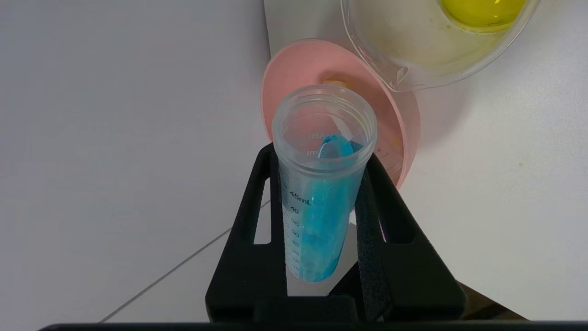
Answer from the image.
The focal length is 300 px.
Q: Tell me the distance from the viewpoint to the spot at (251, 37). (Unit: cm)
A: Estimated at 32.6 centimetres.
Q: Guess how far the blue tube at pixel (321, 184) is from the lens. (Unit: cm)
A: The camera is 10.0 centimetres from the blue tube at pixel (321, 184).
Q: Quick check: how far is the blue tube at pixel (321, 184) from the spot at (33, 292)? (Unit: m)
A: Looks like 0.293 metres.
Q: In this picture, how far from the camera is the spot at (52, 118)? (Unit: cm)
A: Approximately 22.0 centimetres.
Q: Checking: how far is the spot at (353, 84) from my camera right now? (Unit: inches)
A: I'd estimate 10.7 inches.
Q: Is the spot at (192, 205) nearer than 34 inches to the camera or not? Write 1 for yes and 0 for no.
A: 1
